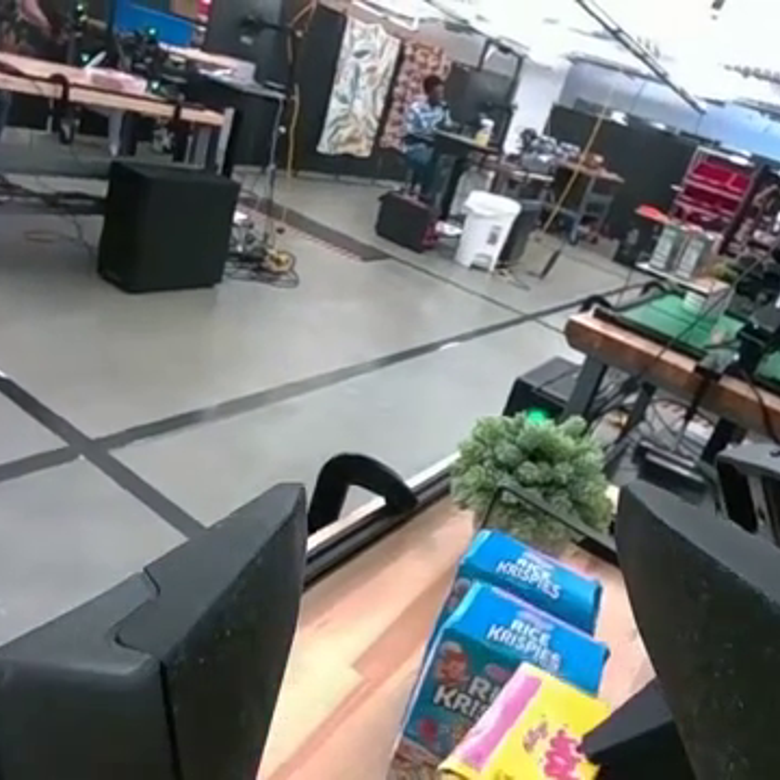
For the TCP to aim directly at the blue cereal box @ x=501, y=564, the required in-plane correction is 38 mm right and 152 mm down.
To grasp the yellow cereal box @ x=521, y=746, the jaws have to slide right.
The fingertips would come level with the blue cereal box @ x=501, y=564 after a forward move of 219 mm.
In the pointing direction, the distance still to close between the jaws and the yellow cereal box @ x=521, y=746 is 110 mm.
